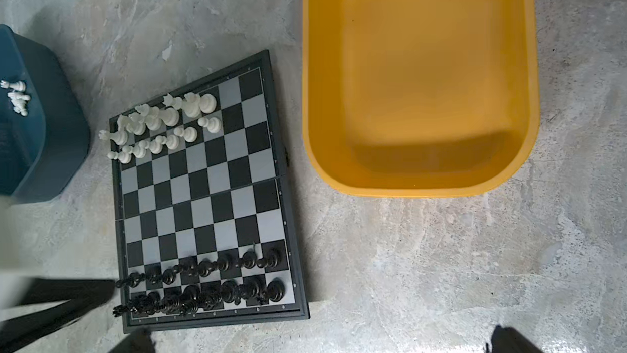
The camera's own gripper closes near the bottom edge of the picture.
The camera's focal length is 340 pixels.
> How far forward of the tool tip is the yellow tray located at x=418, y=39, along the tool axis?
25.2 cm
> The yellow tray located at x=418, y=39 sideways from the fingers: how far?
right by 9.1 cm
